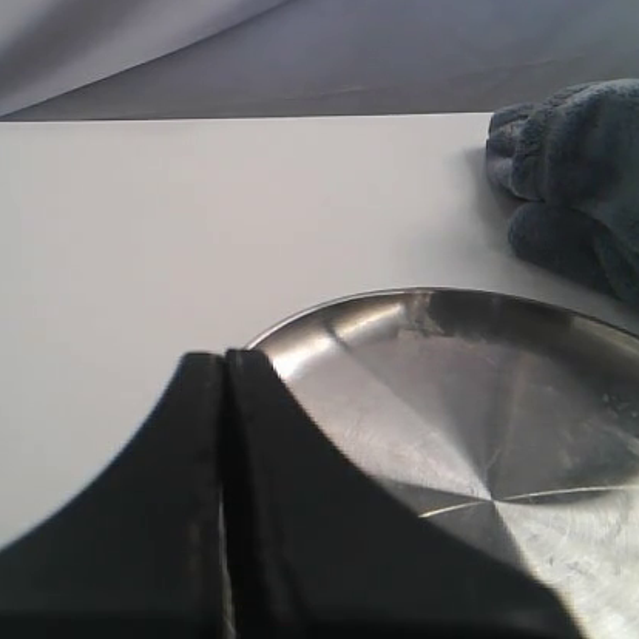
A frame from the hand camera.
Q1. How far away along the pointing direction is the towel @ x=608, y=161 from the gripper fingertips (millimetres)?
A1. 293 mm more.

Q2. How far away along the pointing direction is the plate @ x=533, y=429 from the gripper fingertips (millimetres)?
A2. 186 mm more.

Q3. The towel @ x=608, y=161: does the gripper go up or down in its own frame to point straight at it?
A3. It's down.

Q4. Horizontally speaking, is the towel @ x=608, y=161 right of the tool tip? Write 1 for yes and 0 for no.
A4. 1

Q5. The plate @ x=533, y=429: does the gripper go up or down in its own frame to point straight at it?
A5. It's down in the gripper's frame.

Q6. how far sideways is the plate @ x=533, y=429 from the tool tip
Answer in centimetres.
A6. It comes to 13.8 cm right.

